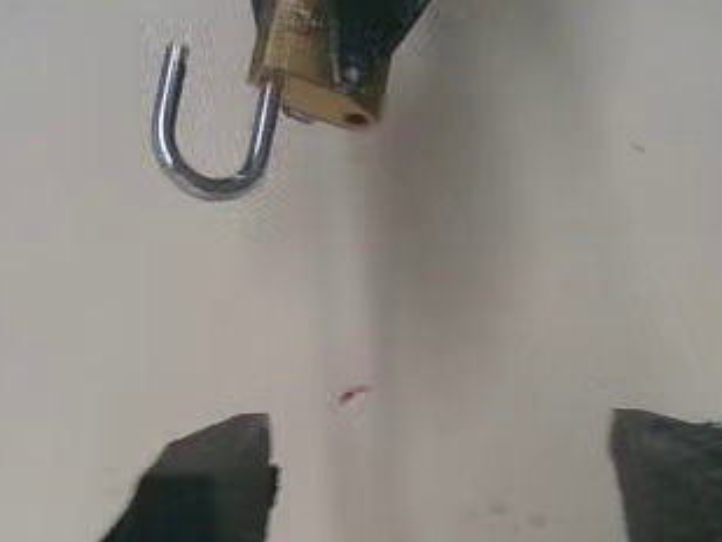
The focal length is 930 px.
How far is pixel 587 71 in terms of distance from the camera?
25.8 centimetres

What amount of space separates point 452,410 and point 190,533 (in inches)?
5.71

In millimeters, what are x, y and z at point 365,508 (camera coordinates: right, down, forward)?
(1, 54, 206)

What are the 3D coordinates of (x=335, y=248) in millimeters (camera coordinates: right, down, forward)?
(-7, -6, 260)

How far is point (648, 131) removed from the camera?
236 millimetres

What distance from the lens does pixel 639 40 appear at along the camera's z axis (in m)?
0.256

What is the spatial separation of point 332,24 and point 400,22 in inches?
0.43

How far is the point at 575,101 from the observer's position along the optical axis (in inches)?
9.97

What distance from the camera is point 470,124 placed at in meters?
0.265

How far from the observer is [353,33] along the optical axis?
14.8cm

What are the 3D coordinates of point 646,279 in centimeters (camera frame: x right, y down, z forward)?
(6.5, 0.2, 21.0)

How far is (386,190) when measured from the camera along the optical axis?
0.265 metres

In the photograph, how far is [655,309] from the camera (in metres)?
0.204

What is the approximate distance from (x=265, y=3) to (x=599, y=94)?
0.121 meters

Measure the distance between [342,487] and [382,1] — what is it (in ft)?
0.371

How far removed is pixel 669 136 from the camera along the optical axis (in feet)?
0.763
